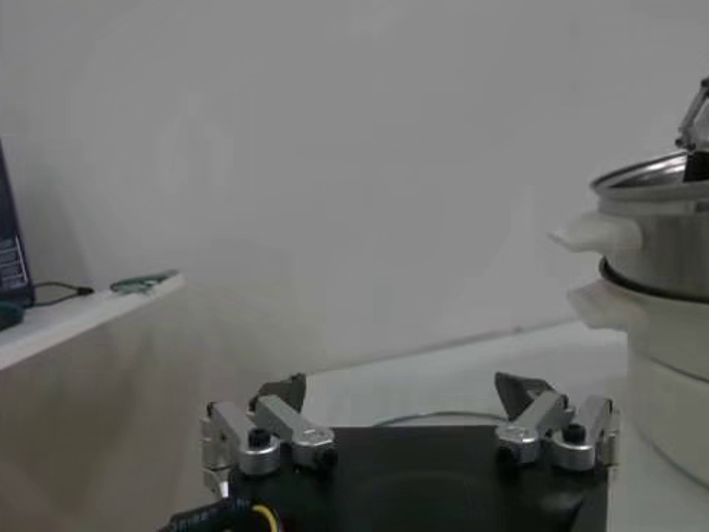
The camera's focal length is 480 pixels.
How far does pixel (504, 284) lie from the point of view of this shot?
About 68.8 cm
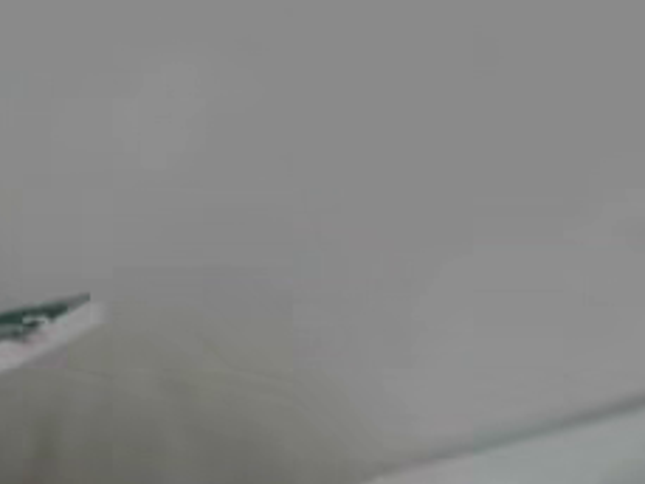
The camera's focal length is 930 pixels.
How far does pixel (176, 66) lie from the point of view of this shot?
About 75.1 cm
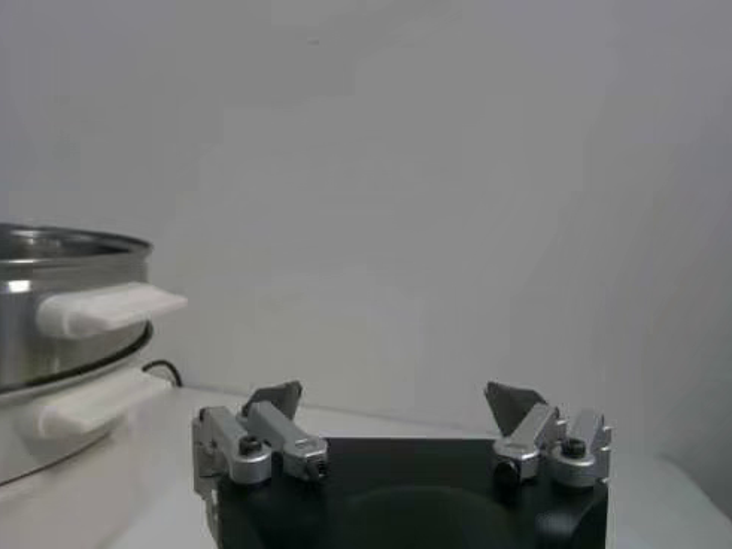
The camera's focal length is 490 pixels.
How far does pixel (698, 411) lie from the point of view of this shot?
About 56.6 cm
